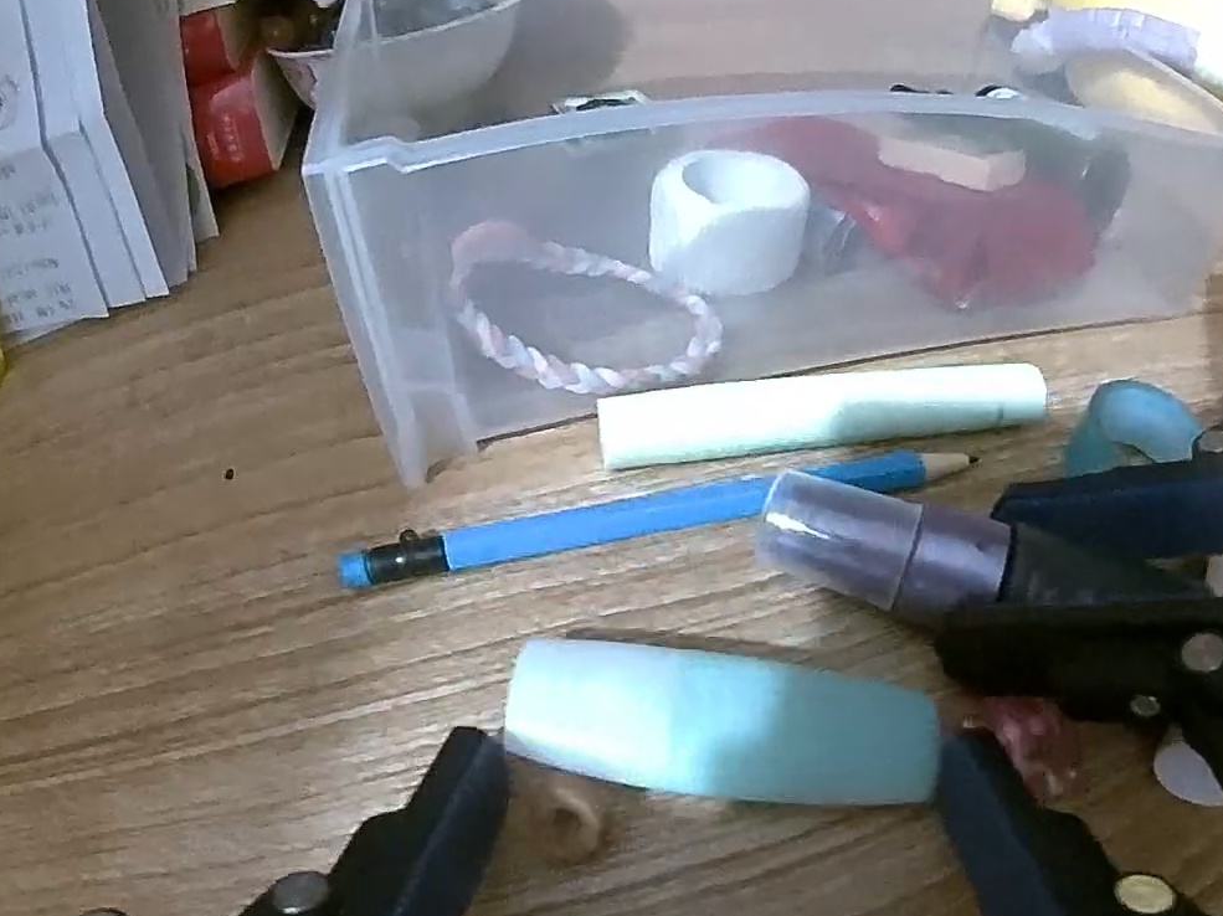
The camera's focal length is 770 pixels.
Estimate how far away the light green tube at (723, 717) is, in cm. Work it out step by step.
Real size ≈ 2.4 cm
Edges: (715, 800), (730, 654)
Apparent size = √((730 - 715)² + (800 - 654)²) = 147 px
Depth = focal length × real size / apparent size = 770 × 2.4 / 147 = 12.6 cm
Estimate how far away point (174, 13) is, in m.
0.153
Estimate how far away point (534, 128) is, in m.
0.106
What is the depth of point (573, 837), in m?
0.118
